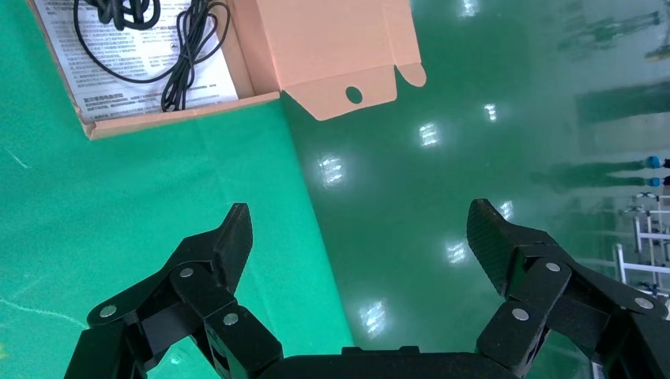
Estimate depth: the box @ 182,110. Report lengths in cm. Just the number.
32.4
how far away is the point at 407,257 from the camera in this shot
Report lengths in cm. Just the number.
57.4
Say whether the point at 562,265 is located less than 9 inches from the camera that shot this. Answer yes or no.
yes
